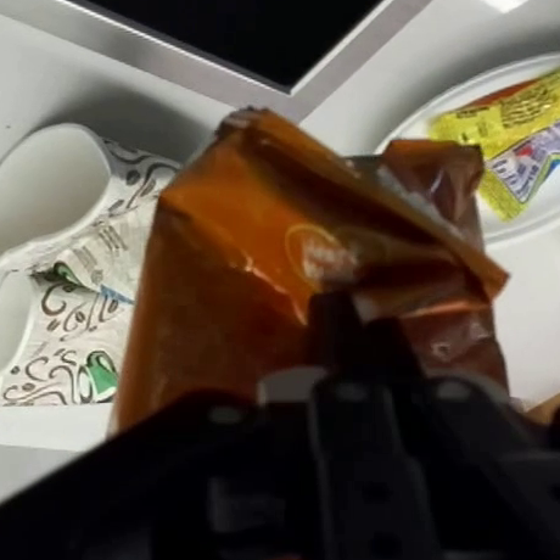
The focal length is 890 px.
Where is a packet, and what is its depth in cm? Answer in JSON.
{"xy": [214, 306], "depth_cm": 16.7}
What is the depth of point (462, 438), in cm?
11.3
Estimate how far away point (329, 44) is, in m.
0.362
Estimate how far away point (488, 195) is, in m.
0.441
